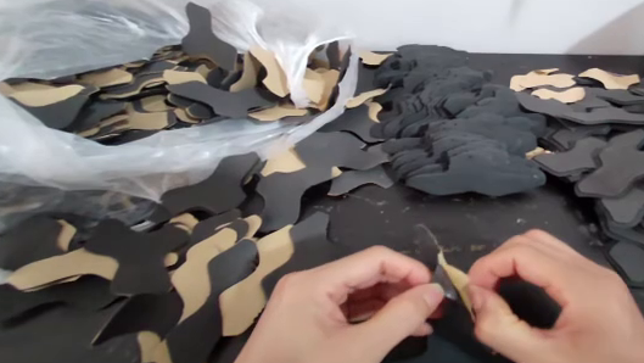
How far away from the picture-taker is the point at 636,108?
1.099 ft

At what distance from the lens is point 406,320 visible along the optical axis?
213 millimetres

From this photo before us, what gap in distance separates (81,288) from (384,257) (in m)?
0.209

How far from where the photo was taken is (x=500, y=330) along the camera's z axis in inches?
7.94

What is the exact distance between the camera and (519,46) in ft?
1.528

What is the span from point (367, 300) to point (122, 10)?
1.312ft

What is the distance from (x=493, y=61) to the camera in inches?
18.73

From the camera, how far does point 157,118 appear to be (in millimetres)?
407

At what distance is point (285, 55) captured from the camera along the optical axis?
373 mm

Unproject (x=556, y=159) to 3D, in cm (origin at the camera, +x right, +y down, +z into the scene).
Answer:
(22.2, -2.1, 33.3)

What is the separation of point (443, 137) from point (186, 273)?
0.755 feet

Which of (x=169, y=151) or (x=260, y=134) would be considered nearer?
(x=169, y=151)

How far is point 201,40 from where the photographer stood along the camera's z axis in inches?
15.68

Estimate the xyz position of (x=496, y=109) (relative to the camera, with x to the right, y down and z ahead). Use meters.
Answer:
(0.170, -0.090, 0.348)

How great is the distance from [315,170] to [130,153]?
5.53 inches

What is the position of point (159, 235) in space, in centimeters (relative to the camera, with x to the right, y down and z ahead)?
(-11.6, 4.7, 35.9)

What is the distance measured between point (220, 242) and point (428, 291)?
17.2 cm

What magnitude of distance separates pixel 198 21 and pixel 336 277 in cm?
34.8

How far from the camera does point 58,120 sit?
32.1 cm
